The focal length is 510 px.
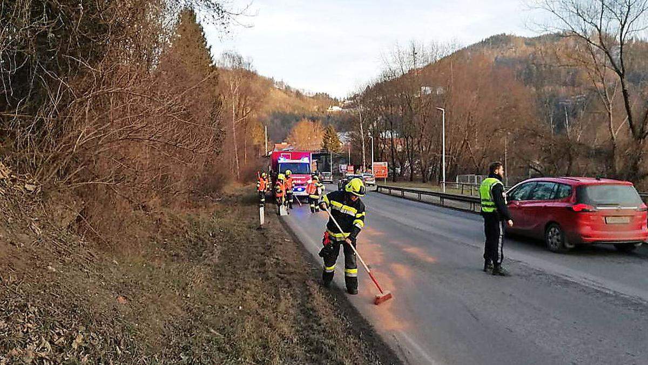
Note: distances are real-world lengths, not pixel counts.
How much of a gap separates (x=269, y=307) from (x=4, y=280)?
3.05m

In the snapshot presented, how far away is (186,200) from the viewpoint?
62.7 ft

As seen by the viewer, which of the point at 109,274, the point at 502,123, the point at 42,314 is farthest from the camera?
the point at 502,123

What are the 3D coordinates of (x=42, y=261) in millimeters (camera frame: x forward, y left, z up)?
(6012, 3311, -929)

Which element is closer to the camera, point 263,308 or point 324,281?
point 263,308

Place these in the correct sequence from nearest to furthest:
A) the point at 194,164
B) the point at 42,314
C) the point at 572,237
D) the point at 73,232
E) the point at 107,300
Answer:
1. the point at 42,314
2. the point at 107,300
3. the point at 73,232
4. the point at 572,237
5. the point at 194,164

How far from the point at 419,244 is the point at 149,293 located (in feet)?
23.4

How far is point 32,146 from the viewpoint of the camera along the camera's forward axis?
7.67 meters

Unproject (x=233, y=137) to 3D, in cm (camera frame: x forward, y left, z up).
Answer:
(4569, 815, 406)

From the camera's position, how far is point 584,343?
17.3 feet

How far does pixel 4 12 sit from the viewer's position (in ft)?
22.3

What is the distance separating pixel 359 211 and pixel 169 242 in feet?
21.3

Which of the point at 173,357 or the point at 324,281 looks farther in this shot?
the point at 324,281

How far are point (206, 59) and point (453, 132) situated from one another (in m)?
35.2

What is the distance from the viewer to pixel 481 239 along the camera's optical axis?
12719mm

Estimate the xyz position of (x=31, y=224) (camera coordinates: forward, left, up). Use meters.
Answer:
(6.90, 3.96, -0.56)

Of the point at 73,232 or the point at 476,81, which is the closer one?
the point at 73,232

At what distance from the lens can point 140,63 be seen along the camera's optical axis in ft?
31.1

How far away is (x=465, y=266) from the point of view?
9.34m

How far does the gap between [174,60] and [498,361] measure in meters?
10.7

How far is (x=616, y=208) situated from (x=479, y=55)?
51.5m

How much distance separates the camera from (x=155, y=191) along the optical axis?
12.6 meters

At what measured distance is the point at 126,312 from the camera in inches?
217
